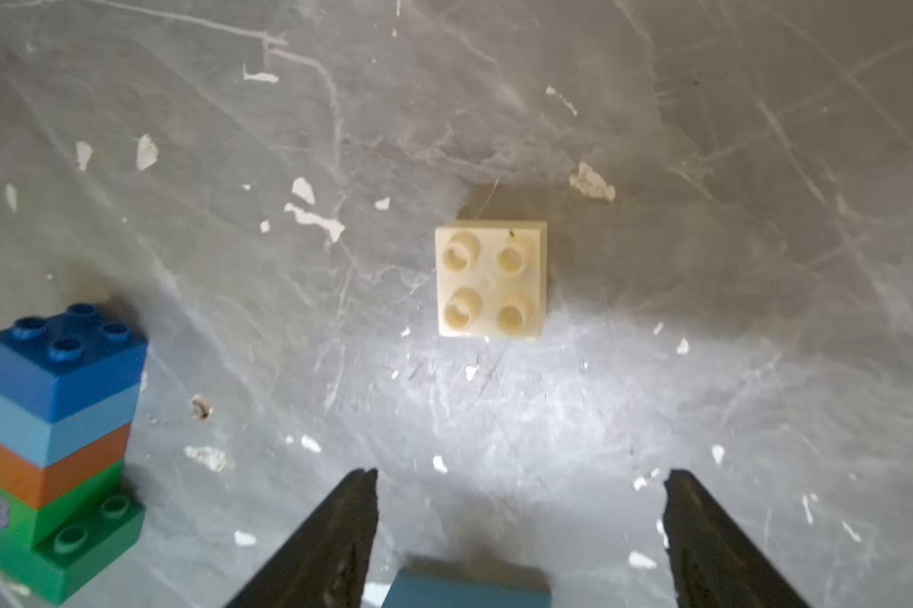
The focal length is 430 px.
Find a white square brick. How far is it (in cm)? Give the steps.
Pixel: (492, 280)
Endpoints: (490, 220), (490, 338)
Size in the image = 338 - 220 = 118 px
Real size ≈ 3.4 cm
Depth = focal length × real size / size in the image = 430 × 3.4 / 118 = 12.4 cm
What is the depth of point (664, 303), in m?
0.143
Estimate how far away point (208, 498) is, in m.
0.189
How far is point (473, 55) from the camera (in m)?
0.140
